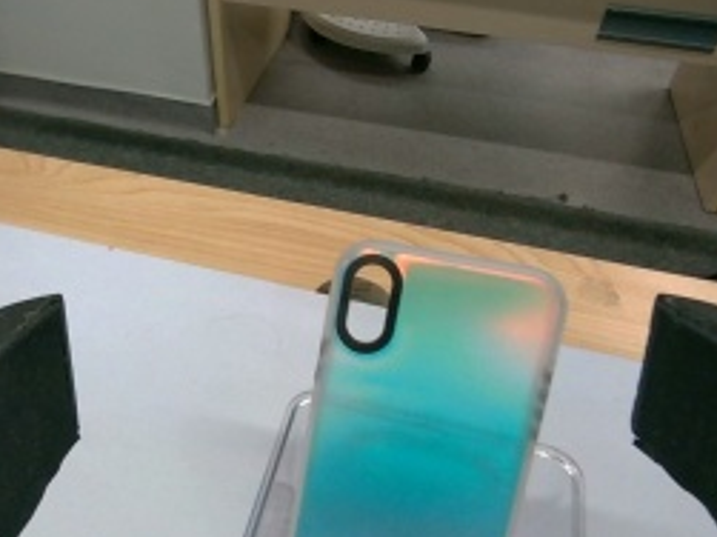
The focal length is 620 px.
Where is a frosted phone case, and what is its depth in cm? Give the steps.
Pixel: (427, 395)
Opposite edges: (314, 428), (525, 463)
Size in pixels = sqrt((525 - 314)^2 + (463 - 428)^2) = 214 px
Actual size ≈ 6.9 cm
Depth = focal length * actual size / size in pixels = 620 * 6.9 / 214 = 20.0 cm
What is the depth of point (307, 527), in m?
0.215
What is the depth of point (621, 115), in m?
1.686
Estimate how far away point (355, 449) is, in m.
0.207
